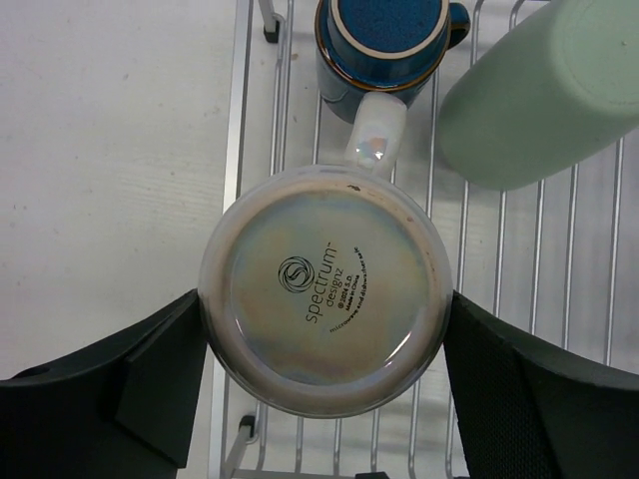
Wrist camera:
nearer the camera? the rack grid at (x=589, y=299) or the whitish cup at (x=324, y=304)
the whitish cup
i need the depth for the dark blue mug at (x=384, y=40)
16.6 cm
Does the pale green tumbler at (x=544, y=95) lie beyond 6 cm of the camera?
yes
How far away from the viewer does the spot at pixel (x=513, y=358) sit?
8.5 cm
